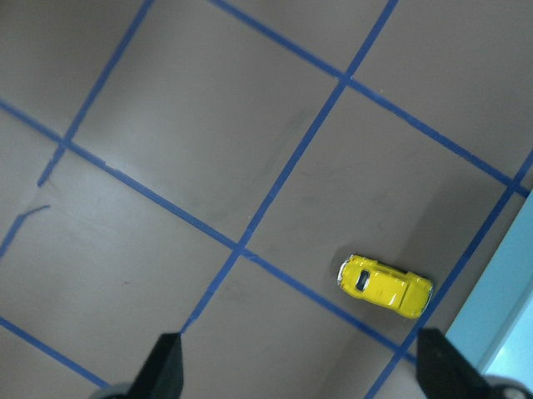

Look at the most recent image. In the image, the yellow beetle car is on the right.
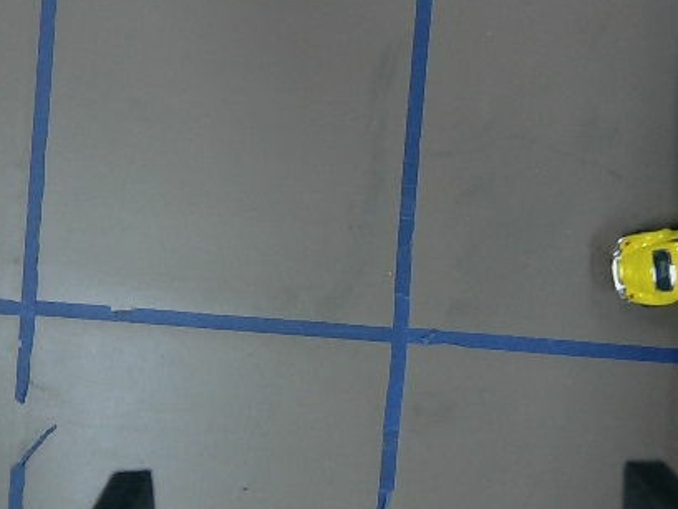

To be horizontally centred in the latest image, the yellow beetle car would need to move left.
